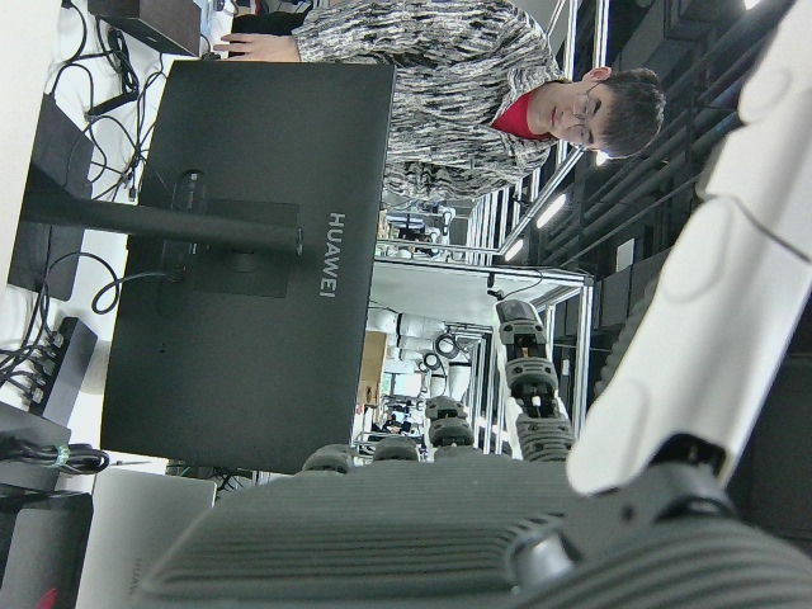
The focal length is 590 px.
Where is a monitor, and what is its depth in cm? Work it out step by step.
Pixel: (235, 354)
Edges: (221, 466), (272, 63)
Size in pixels = √((272 − 221)² + (466 − 63)²) = 406 px
Actual size ≈ 52.4 cm
Depth = focal length × actual size ÷ size in pixels = 590 × 52.4 ÷ 406 = 76.1 cm
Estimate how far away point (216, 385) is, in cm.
70.8
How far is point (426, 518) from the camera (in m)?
0.094
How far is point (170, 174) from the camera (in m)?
0.765
